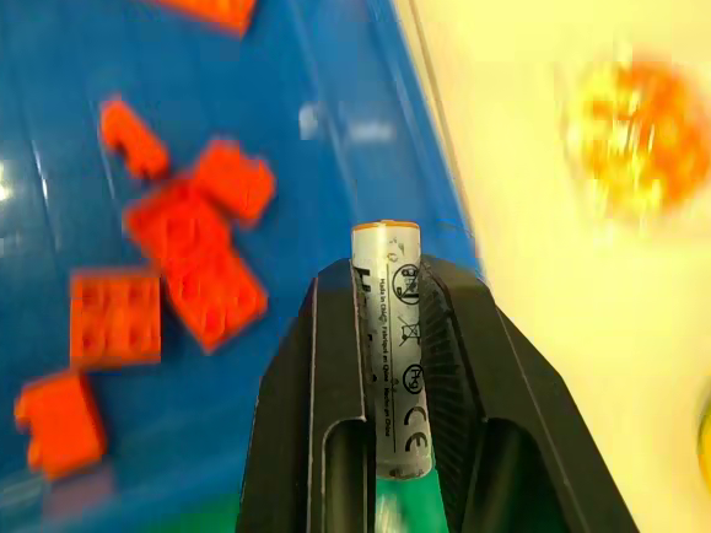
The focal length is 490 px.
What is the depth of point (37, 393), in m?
0.161
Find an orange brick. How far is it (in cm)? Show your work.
Location: (54, 407)
Endpoints: (43, 380), (74, 470)
Span in the image = √((74 - 43)² + (470 - 380)²) = 95 px
True span ≈ 3.2 cm
Distance = focal length · true span / span in the image = 490 · 3.2 / 95 = 16.5 cm
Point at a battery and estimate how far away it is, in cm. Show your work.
Location: (387, 247)
Endpoints: (384, 220), (399, 479)
Span in the image = √((399 - 384)² + (479 - 220)²) = 259 px
True span ≈ 4.7 cm
Distance = focal length · true span / span in the image = 490 · 4.7 / 259 = 8.9 cm
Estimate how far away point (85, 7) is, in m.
0.211
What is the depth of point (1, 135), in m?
0.189
